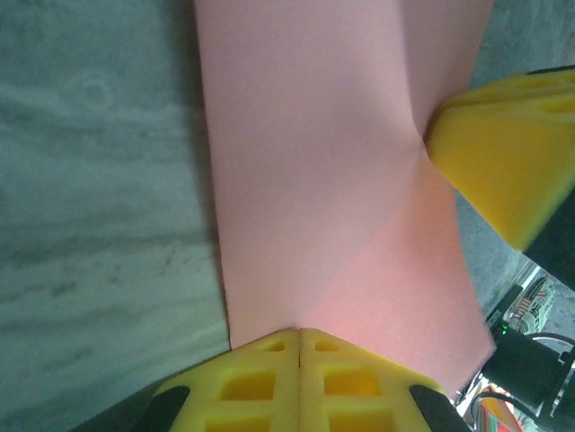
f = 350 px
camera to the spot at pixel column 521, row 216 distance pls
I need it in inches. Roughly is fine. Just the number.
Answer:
3
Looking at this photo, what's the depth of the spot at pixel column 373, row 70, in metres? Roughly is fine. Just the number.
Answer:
0.08
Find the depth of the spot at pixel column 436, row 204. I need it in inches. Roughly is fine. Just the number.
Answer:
5
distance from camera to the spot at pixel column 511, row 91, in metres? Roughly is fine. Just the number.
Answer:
0.10
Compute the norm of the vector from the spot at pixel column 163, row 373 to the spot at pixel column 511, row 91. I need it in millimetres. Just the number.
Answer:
113
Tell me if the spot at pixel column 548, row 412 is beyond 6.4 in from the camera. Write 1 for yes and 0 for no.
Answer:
1
